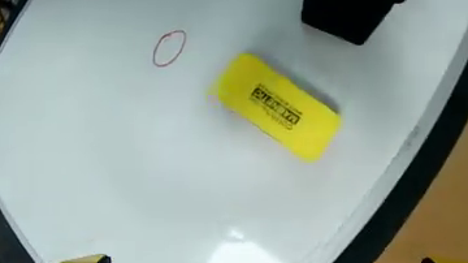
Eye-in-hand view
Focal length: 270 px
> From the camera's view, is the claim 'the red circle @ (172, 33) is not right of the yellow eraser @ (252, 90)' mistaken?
No.
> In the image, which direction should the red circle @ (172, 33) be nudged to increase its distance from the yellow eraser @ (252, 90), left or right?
Left.
